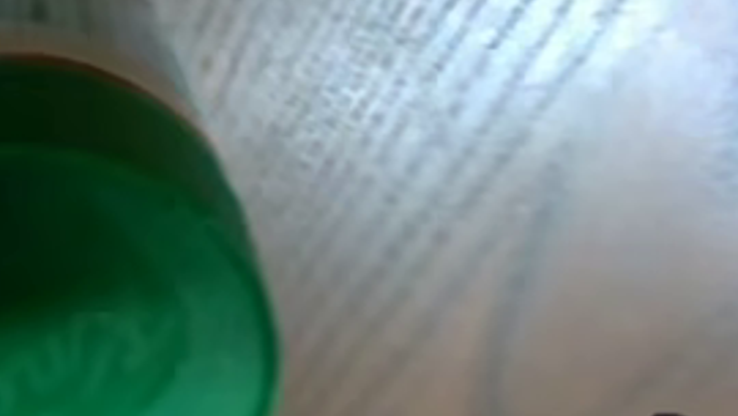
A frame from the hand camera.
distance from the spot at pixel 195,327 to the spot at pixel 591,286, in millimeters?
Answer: 163
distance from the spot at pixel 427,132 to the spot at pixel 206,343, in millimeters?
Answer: 115
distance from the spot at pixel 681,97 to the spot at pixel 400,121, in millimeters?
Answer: 66
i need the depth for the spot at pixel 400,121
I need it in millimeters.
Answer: 198
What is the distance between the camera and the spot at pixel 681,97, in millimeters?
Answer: 219
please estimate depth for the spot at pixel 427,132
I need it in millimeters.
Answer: 202
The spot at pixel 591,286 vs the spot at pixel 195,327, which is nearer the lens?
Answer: spot at pixel 195,327
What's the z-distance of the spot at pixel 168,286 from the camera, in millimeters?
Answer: 91
